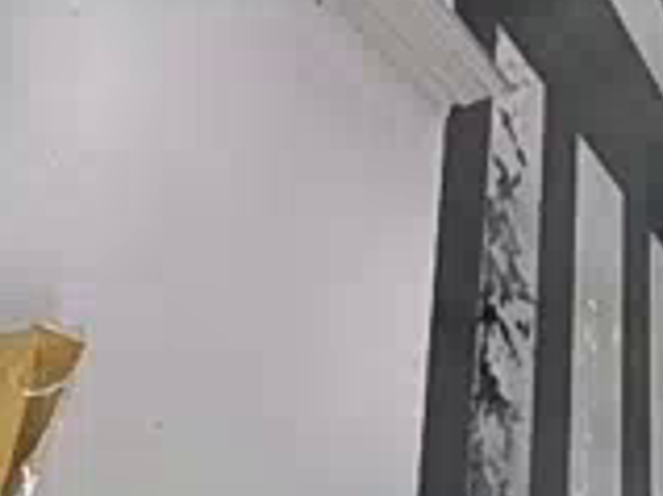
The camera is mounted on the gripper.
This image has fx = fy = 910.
Checking: how far is the spot at (410, 164) from my camera right now? Answer: 50.4 cm
What's the distance to the spot at (381, 97) from the camera position? Answer: 48.3 cm
what's the gap in depth from the spot at (10, 423) to the spot at (460, 264) Answer: 211.8 cm
Would you say the spot at (43, 414) lies more than 11 cm from where the camera is? (yes/no) Answer: yes
I'd like the distance from the camera to the spot at (264, 2). Answer: 40.2 cm
Please tell me the depth of the spot at (6, 289) as seen from the camera. Answer: 27.4 cm
